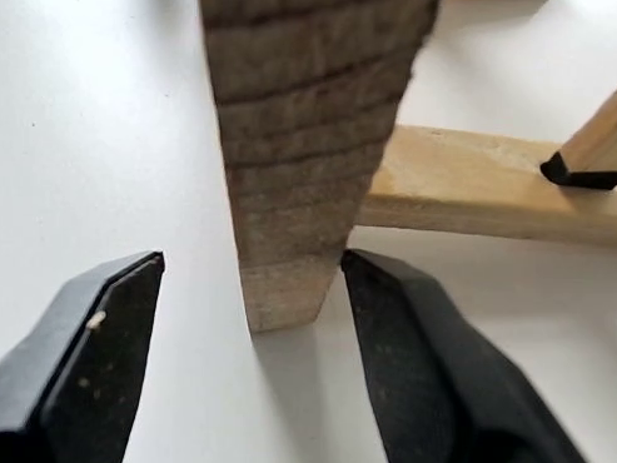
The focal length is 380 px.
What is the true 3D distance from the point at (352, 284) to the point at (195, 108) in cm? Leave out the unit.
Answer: 12.4
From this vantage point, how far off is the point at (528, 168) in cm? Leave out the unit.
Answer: 14.0
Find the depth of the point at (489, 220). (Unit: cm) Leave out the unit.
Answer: 13.2
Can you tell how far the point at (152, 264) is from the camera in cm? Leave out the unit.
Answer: 8.5
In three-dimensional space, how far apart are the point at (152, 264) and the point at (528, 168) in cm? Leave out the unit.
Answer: 12.6
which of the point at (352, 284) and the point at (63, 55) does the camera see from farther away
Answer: point at (63, 55)
